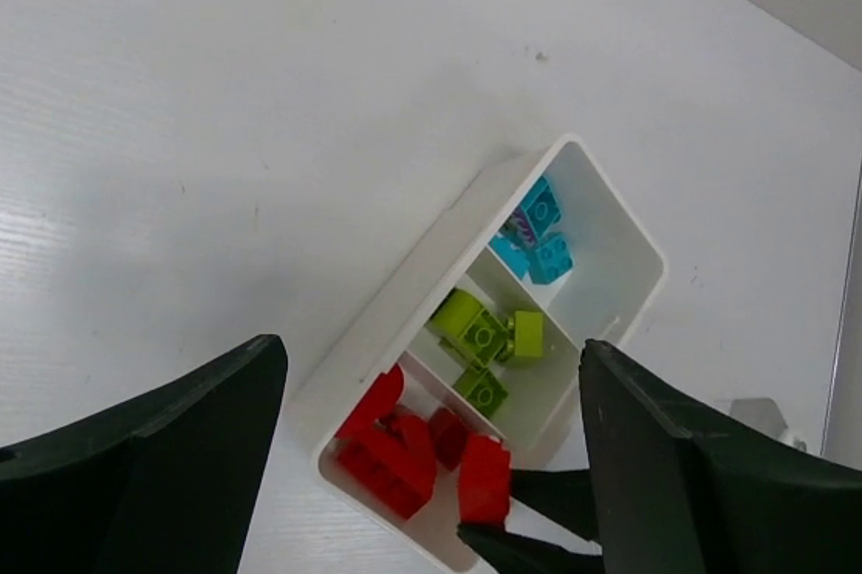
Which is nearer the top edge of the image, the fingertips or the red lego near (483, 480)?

The fingertips.

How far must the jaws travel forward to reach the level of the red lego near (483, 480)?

4.4 centimeters.

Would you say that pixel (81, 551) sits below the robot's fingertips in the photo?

Yes.

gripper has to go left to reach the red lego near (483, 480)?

No.

